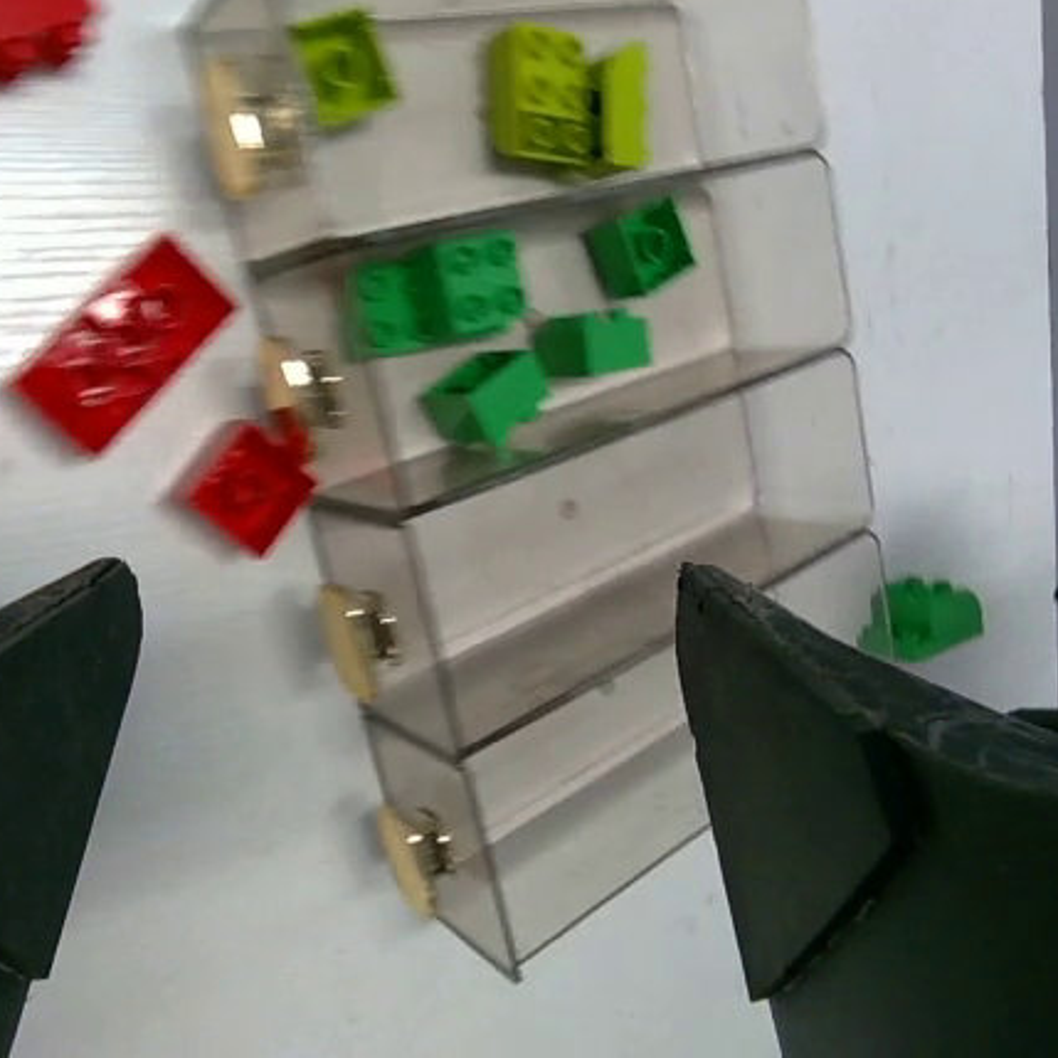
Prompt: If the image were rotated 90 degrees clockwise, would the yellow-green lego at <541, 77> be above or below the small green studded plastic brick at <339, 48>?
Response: Below

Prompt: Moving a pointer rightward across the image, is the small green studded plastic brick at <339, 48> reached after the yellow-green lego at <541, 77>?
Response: No

